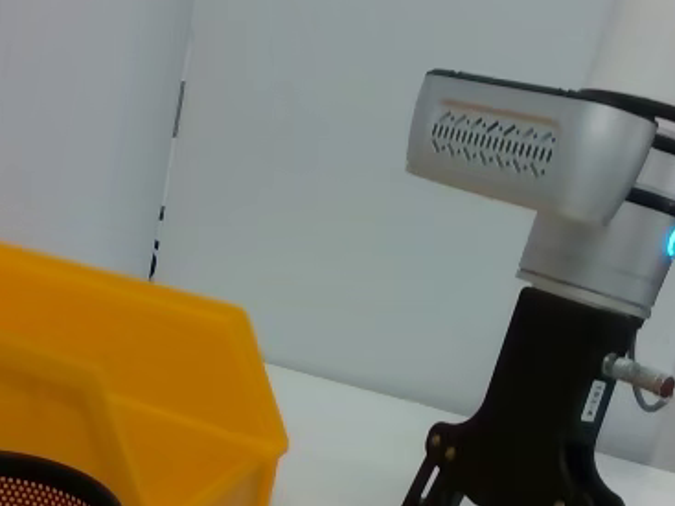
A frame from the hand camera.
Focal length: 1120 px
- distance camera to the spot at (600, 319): 0.474 m
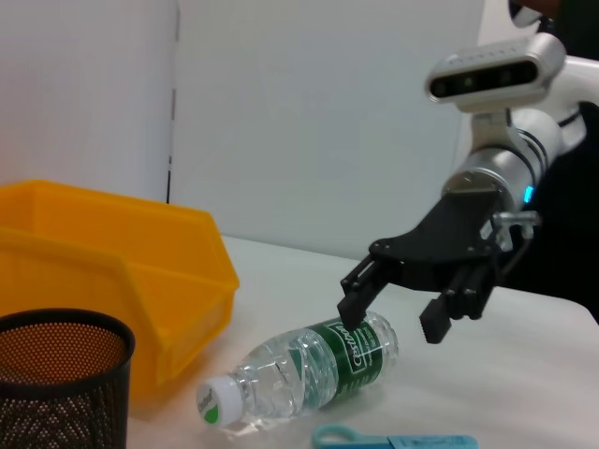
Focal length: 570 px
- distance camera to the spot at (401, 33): 0.740 m
